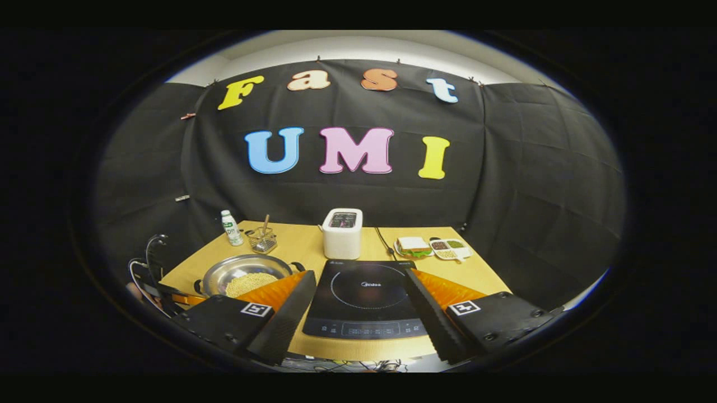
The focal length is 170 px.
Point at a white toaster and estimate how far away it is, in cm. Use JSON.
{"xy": [342, 225], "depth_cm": 55.6}
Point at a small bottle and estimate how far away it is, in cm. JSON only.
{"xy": [227, 220], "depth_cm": 53.5}
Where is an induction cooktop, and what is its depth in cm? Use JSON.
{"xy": [362, 308], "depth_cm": 32.1}
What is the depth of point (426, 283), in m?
0.112
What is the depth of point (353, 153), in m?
0.758
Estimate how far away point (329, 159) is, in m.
0.766
